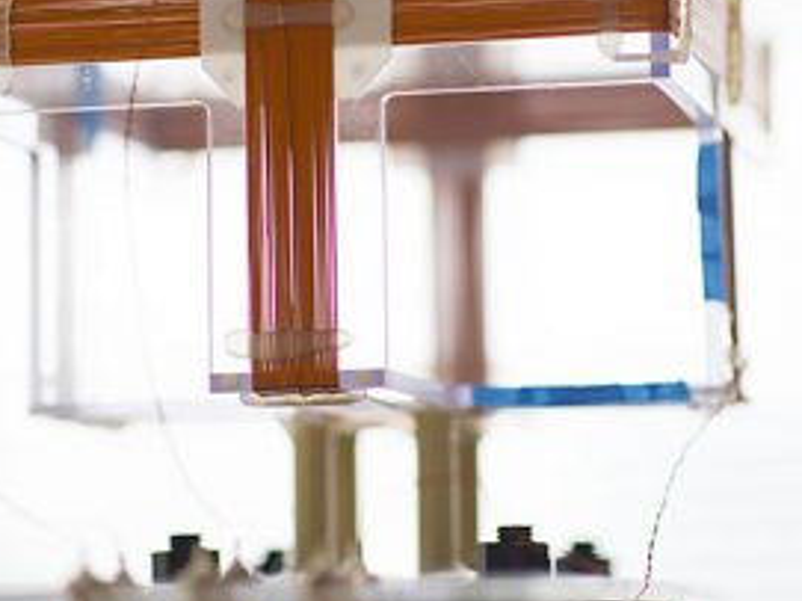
Relative to the camera, the blue tape at column 578, row 395 sits at a depth of 35.1 inches.
Relative to the camera, the vertical copper coil at column 300, row 42 sits at a depth of 32.3 inches.
Relative to the camera, the clear acrylic cube frame sits at a depth of 39.6 inches.
Relative to the camera, the horizontal copper coil at column 415, row 4 sits at a depth of 32.4 inches.
Relative to the camera, the surface at column 294, row 324 sits at a depth of 32.1 inches.
